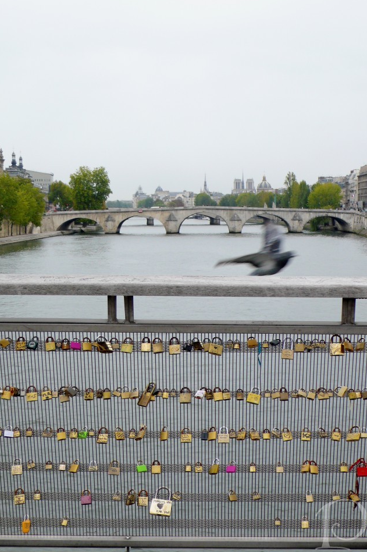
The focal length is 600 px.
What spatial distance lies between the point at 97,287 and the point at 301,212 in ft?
151

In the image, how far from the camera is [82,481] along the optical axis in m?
4.57

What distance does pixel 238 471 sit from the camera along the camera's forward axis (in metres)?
2.82

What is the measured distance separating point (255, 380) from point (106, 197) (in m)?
56.1

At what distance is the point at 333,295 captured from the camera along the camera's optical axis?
7.33ft

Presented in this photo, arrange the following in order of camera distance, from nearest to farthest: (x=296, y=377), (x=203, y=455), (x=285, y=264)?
(x=296, y=377) < (x=285, y=264) < (x=203, y=455)

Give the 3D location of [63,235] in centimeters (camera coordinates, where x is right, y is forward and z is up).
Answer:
(-929, 4656, 310)

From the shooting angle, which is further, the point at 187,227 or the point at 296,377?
the point at 187,227

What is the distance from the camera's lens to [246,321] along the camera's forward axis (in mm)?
2407

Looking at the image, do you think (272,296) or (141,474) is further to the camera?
(141,474)

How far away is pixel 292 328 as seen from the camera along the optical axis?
235cm

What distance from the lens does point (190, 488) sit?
5130mm

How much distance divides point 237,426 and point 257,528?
1500 millimetres

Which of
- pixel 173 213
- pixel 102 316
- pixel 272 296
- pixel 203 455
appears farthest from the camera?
pixel 173 213

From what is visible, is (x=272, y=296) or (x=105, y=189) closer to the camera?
(x=272, y=296)

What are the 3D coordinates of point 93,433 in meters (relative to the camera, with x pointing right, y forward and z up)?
(-0.39, 2.64, -0.69)

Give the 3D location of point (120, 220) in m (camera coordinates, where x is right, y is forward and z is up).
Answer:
(-5.20, 49.43, 4.58)

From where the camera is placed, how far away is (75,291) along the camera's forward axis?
2.34 m

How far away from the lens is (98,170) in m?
57.0

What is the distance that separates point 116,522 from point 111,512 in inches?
13.2

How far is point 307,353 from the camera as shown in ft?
8.52

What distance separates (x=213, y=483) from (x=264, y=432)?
3.08 meters

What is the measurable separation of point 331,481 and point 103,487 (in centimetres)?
126
